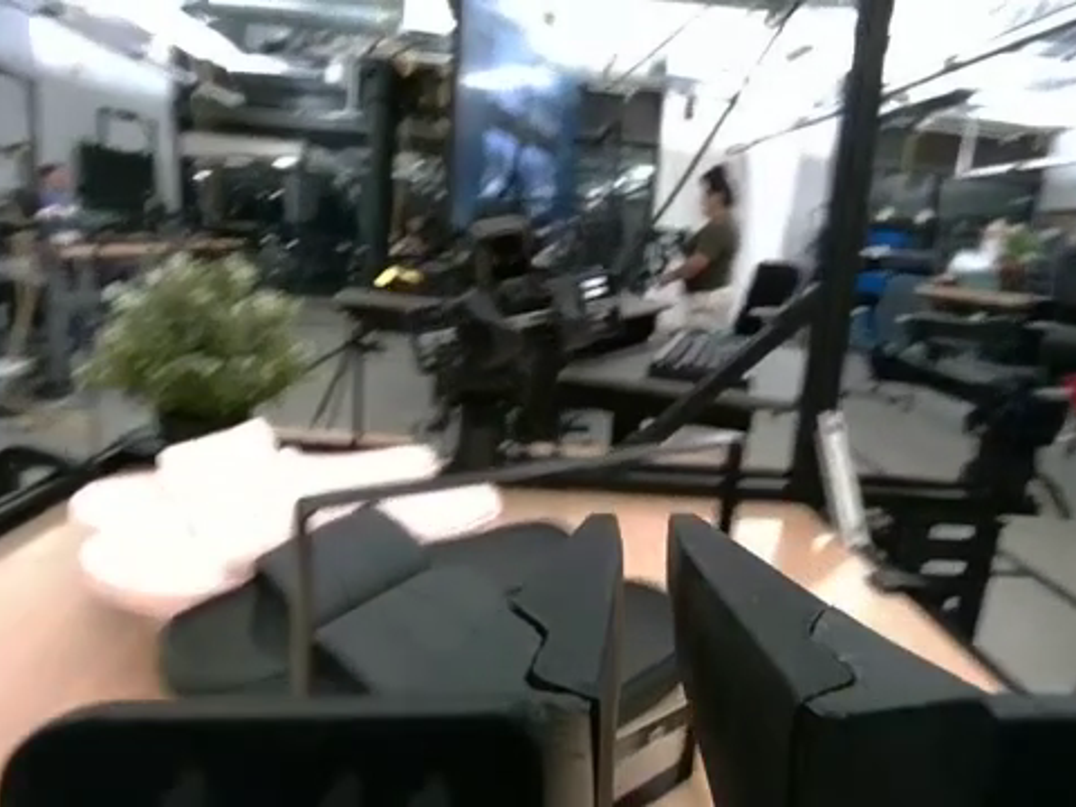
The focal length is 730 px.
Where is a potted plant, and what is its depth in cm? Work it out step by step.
Pixel: (200, 355)
Opposite edges: (118, 287), (273, 397)
Apparent size = √((273 - 118)² + (397 - 287)²) = 190 px
Physical size ≈ 15.7 cm
Distance from the camera = focal length · physical size / apparent size = 730 · 15.7 / 190 = 60.3 cm
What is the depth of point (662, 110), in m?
5.105
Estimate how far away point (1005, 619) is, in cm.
260.4
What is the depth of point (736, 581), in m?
0.080
